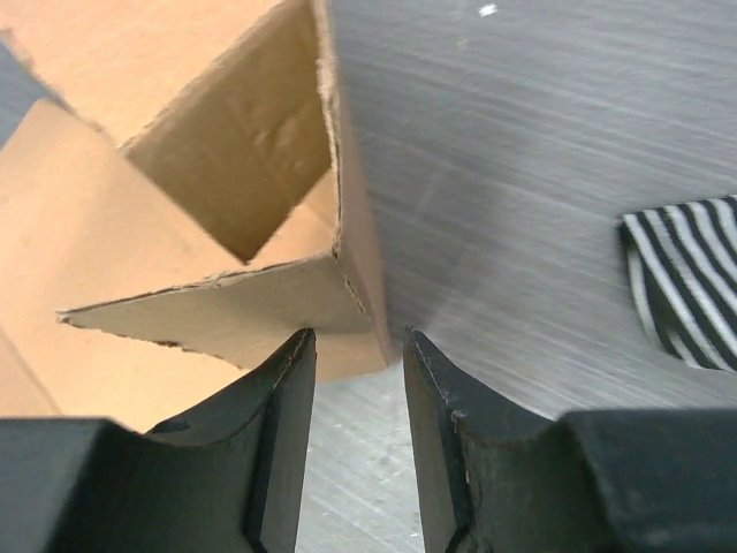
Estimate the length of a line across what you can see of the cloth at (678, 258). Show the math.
True size ≈ 7.5 cm
Endpoints: (678, 204), (678, 357)
Apparent size = 357 − 204 = 153 px
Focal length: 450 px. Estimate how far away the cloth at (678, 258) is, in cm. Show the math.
Depth = focal length × true size ÷ apparent size = 450 × 7.5 ÷ 153 = 22.1 cm
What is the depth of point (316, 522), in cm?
26.9
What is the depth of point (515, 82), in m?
0.26
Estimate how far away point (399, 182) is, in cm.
27.5
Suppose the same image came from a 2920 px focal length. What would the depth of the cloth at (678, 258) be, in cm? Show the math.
Depth = focal length × true size ÷ apparent size = 2920 × 7.5 ÷ 153 = 143.1 cm
